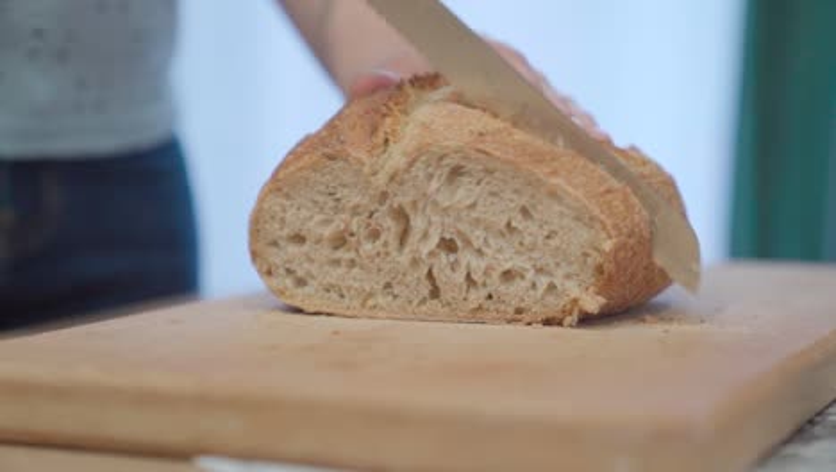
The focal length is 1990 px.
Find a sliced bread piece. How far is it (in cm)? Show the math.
Pixel: (451, 219)
Edges: (258, 201), (683, 211)
Size in the image = √((683 − 258)² + (211 − 201)²) = 425 px
True size ≈ 18.0 cm
Depth = focal length × true size ÷ size in the image = 1990 × 18.0 ÷ 425 = 84.3 cm
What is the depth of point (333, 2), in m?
0.982
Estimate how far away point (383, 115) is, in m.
0.883
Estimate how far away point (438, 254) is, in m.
0.846
